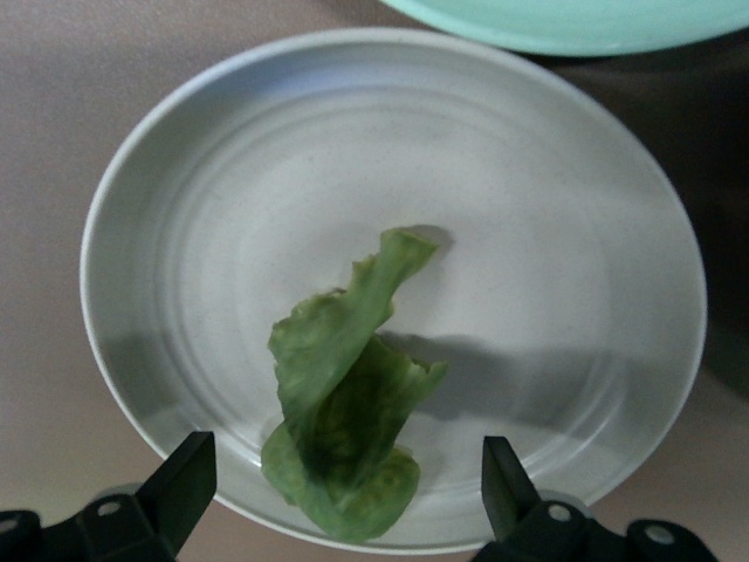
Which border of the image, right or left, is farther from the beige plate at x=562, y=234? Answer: Left
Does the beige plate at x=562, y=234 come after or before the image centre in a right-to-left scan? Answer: Before
